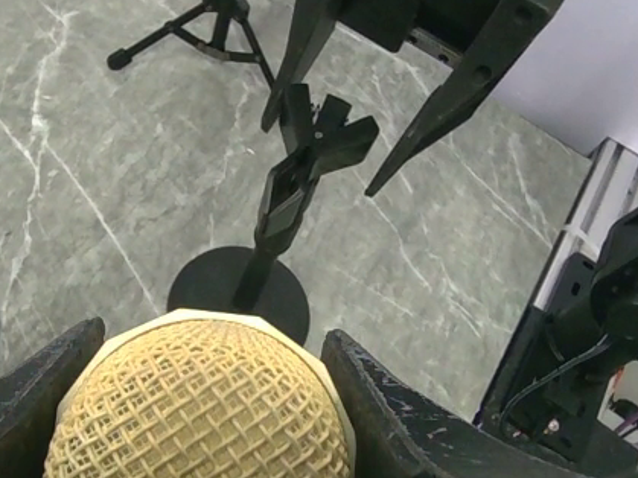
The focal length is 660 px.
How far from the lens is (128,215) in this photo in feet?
1.710

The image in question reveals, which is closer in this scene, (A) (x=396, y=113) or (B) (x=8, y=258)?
(B) (x=8, y=258)

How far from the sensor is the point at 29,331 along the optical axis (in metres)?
0.443

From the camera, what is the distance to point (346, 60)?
28.01 inches

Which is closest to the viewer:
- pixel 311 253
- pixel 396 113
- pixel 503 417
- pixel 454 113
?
pixel 454 113

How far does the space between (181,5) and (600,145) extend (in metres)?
0.482

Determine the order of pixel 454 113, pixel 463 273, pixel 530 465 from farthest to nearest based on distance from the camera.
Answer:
pixel 463 273
pixel 454 113
pixel 530 465

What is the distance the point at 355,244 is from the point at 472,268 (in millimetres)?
111

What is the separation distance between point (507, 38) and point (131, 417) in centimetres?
25.7

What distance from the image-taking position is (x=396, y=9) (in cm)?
34.2

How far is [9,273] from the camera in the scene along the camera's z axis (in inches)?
18.16

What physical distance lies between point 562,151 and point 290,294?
0.383 m

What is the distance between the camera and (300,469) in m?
0.091

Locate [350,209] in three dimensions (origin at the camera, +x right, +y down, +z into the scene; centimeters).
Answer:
(2.7, -2.6, 59.8)

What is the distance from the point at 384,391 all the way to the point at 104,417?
43 mm

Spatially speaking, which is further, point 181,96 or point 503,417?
point 181,96

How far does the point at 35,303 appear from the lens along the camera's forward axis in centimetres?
45.5

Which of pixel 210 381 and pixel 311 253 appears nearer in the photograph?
pixel 210 381

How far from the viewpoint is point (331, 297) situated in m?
0.541

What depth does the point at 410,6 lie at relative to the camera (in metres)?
0.334

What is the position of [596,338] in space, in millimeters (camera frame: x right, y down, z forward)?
(208, 76, 522)

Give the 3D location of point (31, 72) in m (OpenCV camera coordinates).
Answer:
(-0.259, -0.150, 0.569)

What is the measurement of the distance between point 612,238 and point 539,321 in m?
0.108
